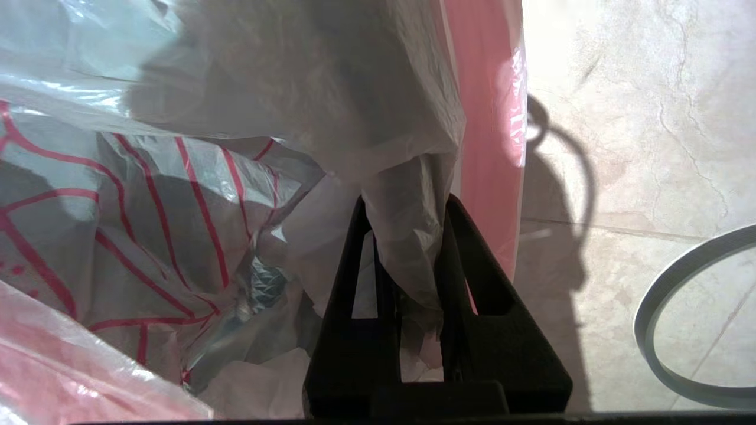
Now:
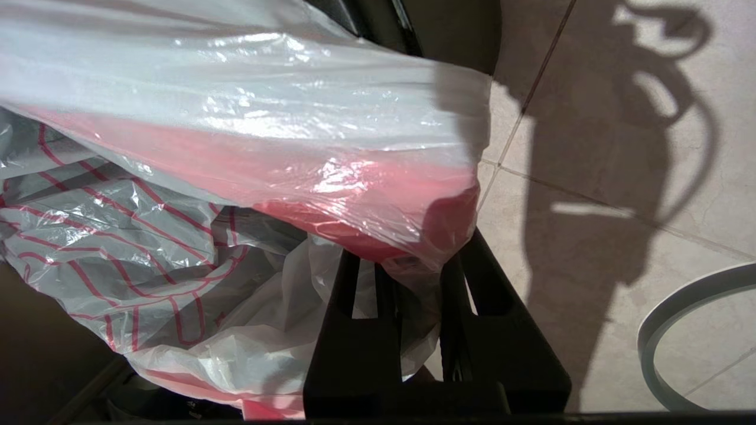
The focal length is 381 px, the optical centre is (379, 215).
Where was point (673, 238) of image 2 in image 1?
[636, 238]
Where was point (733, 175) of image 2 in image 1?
[664, 175]
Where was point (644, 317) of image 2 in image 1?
[633, 314]
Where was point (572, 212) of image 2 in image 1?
[544, 236]
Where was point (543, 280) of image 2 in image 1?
[535, 304]
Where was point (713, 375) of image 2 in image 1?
[707, 351]
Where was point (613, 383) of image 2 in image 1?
[627, 385]
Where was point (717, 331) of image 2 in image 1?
[697, 310]
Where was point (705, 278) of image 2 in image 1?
[672, 266]
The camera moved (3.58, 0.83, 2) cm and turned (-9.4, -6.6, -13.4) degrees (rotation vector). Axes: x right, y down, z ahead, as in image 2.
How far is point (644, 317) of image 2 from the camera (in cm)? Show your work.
Match in image 1: (633, 314)
Lens distortion: small
With the camera's turn undone = (633, 314) rotated by (9.4, 6.6, 13.4) degrees = (664, 318)
Shift in x = 664 - 644 = 20 px
Pixels from centre = 664 - 379 = 285 px
Depth = (focal length * move right - pixels from centre * move ahead) / shift = (381 * 3.58 - 285 * 2) / 20 = (1363.98 - 570) / 20 = 793.98 / 20 = 39.7 cm
